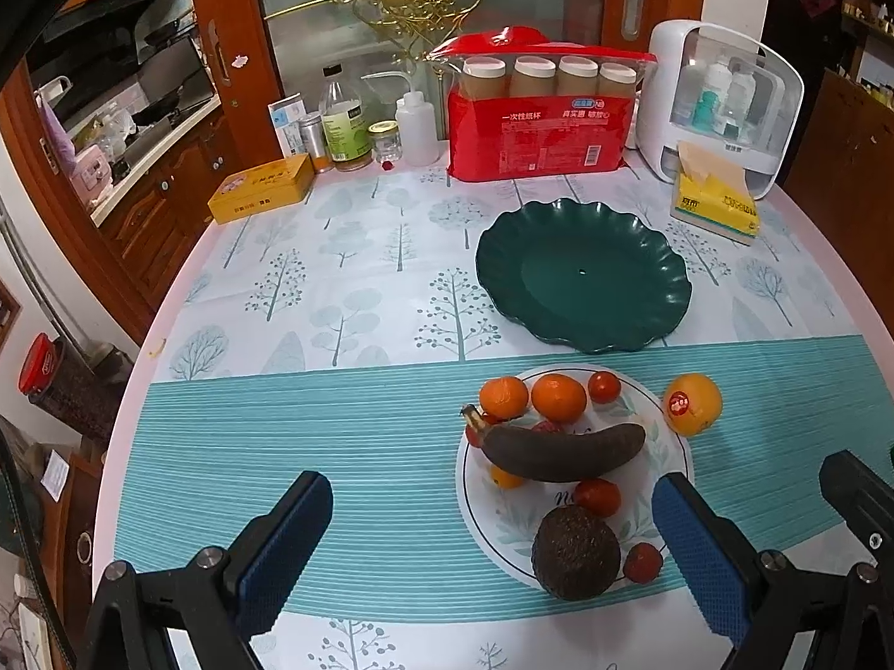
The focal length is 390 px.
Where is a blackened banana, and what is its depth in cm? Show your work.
Location: (563, 452)
Edges: (556, 429), (556, 483)
Span in the image = 483 - 429 = 54 px
Actual span ~ 3.8 cm
Depth = focal length * actual span / span in the image = 390 * 3.8 / 54 = 27.4 cm
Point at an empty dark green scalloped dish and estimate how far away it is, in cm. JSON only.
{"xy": [583, 274], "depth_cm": 42.3}
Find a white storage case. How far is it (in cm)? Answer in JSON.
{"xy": [724, 103], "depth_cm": 45.5}
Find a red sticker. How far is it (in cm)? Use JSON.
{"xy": [678, 404], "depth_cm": 29.8}
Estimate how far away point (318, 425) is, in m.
0.332
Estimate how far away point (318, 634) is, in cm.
23.0
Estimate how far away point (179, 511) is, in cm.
27.6
